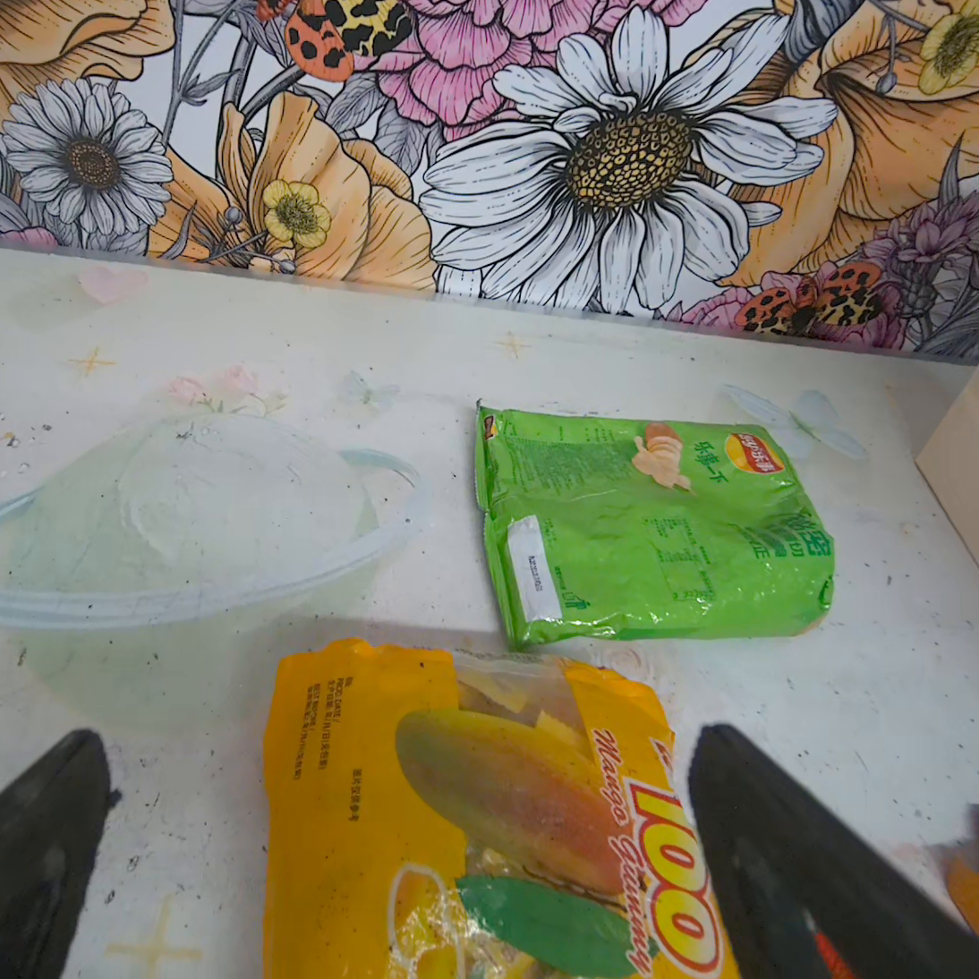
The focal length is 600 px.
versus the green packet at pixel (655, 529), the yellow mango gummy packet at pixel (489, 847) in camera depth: closer
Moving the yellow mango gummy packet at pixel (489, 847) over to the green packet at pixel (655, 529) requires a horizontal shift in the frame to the right.
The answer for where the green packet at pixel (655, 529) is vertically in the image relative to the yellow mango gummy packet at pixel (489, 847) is up.
